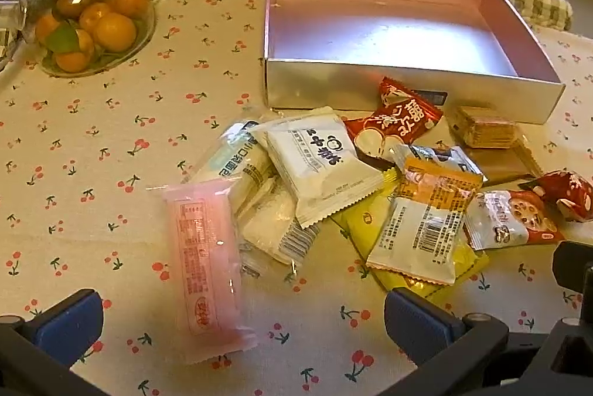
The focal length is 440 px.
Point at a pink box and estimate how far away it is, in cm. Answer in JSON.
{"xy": [346, 26], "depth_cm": 40.1}
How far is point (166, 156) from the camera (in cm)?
31.7
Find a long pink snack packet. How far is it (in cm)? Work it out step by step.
Pixel: (205, 253)
Endpoints: (192, 183), (220, 355)
Apparent size = √((220 − 192)² + (355 − 183)²) = 174 px
Actual size ≈ 9.6 cm
Distance from the camera = focal length × actual size ÷ apparent size = 440 × 9.6 ÷ 174 = 24.3 cm
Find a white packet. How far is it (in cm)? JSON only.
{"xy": [310, 148], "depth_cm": 26.7}
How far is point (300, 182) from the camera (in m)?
0.249
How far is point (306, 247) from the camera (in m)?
0.250
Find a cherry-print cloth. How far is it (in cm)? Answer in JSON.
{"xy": [33, 203], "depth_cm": 30.0}
